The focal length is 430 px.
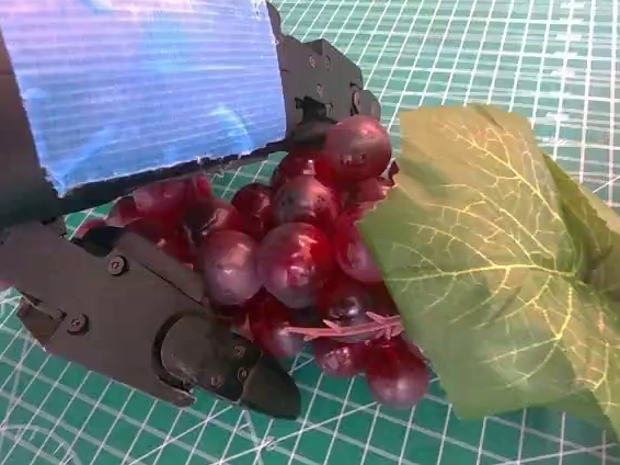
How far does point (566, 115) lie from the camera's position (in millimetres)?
187

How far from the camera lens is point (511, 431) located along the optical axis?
0.119 meters

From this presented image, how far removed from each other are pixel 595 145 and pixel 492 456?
0.129 m

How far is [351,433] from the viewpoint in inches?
4.91

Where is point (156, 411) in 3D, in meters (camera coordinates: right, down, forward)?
(-0.051, 0.059, 0.138)

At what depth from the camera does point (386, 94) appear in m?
0.214

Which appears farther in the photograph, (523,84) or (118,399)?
(523,84)

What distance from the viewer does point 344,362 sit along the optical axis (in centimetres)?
11.3

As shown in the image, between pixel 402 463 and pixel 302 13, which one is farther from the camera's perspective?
pixel 302 13

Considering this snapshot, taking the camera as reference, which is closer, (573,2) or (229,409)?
(229,409)

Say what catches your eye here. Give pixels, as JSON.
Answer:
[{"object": "green leaf", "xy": [492, 269]}]

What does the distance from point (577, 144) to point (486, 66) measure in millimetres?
64

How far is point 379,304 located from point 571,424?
2.49 inches

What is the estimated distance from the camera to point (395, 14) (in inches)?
10.19

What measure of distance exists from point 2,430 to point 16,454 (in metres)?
0.012

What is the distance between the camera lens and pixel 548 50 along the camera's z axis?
0.710 ft

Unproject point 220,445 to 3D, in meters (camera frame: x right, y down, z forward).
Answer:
(-0.027, 0.065, 0.129)

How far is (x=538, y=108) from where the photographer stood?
0.192 meters
